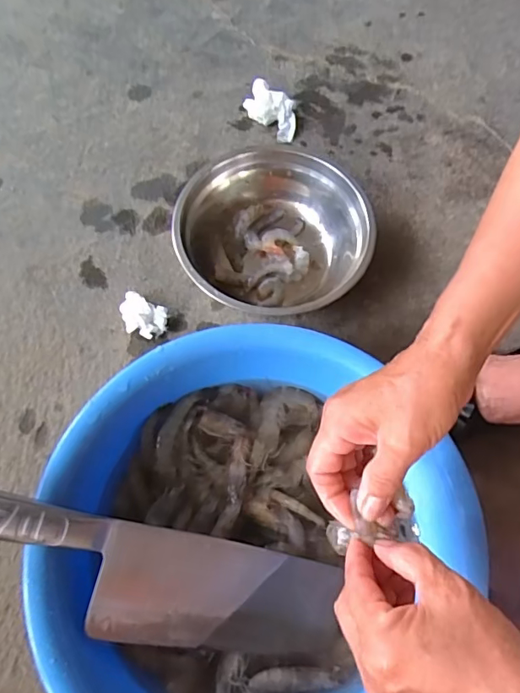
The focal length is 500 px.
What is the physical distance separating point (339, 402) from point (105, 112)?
0.577m

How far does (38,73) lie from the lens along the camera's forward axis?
2.314ft

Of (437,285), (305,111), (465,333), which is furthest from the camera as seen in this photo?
(305,111)

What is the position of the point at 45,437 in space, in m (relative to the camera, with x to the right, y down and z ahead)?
(-0.220, 0.093, 0.512)

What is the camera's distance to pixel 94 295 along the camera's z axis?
0.573 metres

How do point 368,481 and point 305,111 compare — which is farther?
point 305,111

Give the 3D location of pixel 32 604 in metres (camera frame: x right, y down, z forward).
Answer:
(-0.159, 0.180, 0.351)

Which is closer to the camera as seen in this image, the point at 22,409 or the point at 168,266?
the point at 22,409

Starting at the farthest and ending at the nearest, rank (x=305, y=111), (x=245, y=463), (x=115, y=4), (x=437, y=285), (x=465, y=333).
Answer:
(x=115, y=4) → (x=305, y=111) → (x=437, y=285) → (x=245, y=463) → (x=465, y=333)

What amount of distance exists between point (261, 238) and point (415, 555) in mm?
411

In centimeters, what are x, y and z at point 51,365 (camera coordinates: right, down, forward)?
(-22.4, 2.1, 53.9)

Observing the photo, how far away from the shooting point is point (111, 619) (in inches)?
14.67

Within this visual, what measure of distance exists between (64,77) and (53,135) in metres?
0.108

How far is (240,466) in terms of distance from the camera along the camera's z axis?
1.467 ft

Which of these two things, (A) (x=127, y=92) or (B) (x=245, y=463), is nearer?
(B) (x=245, y=463)

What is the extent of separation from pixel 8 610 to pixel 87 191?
466mm

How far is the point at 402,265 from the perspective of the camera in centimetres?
59.6

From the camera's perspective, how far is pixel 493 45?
2.417 feet

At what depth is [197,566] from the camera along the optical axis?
0.397m

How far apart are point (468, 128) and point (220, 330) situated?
48.5 cm

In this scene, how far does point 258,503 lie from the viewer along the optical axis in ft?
1.454

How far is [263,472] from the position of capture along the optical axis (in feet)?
1.465

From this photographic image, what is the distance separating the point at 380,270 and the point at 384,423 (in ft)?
1.117
